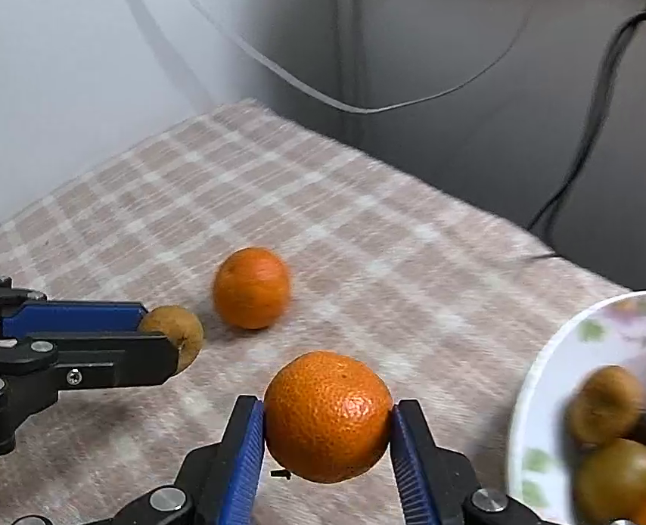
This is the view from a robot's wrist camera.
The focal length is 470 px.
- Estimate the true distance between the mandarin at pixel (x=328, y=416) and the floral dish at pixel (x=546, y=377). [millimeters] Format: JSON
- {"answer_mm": 95}
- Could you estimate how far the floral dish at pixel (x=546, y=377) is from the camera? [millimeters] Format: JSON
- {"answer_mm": 156}
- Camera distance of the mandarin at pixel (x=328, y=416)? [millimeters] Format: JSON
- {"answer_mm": 108}
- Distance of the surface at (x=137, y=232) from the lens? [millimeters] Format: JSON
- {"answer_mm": 290}
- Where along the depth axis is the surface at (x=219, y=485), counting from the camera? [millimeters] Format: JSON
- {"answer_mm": 80}
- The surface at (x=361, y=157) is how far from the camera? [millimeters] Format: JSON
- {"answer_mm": 332}
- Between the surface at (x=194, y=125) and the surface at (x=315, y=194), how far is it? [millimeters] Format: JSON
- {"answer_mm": 164}
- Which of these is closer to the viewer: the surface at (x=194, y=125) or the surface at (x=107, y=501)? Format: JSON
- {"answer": "surface at (x=107, y=501)"}
